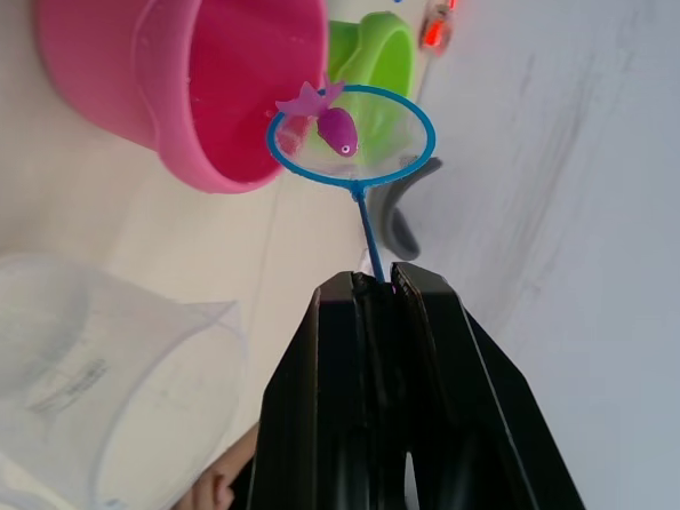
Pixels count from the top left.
### Work out whether the surface at (581, 68) or the surface at (273, 221) is the more distant one.
The surface at (581, 68)

### How much distance separates the camera from the surface at (80, 225)?
About 24.6 cm

### Looking at this photo, is the surface at (305, 53) farther from the camera than the surface at (388, 293)?
Yes

### Check which of the surface at (553, 224) and the surface at (81, 108) is farther from the camera.
The surface at (553, 224)

### Estimate how far the surface at (305, 53) lies from the surface at (81, 108) in the physical scene.
About 11.0 cm

### need distance the surface at (80, 225) to the surface at (388, 293)
About 22.4 cm

